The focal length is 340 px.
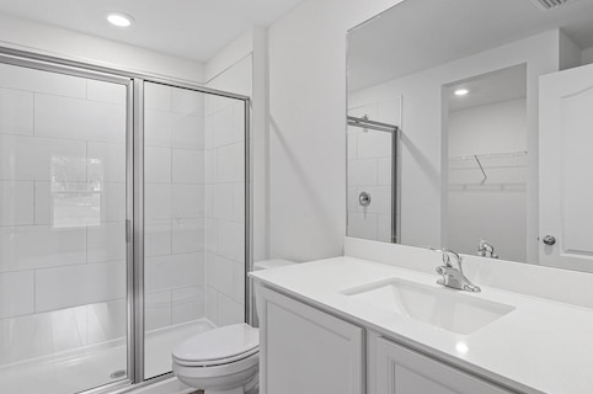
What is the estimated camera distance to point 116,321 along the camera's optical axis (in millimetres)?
2228

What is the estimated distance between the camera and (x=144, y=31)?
2.42m

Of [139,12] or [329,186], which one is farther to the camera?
[139,12]

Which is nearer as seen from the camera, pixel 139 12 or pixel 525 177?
pixel 525 177

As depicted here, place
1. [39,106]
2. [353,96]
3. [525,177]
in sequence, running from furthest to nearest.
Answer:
[39,106]
[353,96]
[525,177]

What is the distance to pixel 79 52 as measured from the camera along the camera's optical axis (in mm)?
2454

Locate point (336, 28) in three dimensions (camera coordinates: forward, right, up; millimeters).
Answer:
(1770, 215, 888)

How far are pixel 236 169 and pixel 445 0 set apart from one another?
1626 mm

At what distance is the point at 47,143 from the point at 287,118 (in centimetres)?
147

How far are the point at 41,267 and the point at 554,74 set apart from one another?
281 centimetres

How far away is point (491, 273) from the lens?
1.16 meters

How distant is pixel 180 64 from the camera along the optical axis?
290cm

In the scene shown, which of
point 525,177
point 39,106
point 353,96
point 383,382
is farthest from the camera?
point 39,106

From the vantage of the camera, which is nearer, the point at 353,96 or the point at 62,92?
the point at 353,96

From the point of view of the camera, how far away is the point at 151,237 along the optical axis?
221 cm

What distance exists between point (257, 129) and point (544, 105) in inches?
65.2

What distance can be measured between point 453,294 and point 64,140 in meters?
2.34

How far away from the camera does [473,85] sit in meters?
1.23

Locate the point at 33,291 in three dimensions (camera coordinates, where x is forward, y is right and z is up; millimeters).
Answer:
(2215, -1629, -584)

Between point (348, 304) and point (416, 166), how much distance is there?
0.72 meters

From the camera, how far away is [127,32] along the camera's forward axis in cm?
244

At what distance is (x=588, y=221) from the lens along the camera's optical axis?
94cm

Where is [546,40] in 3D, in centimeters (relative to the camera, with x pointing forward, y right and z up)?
(103, 80, 50)
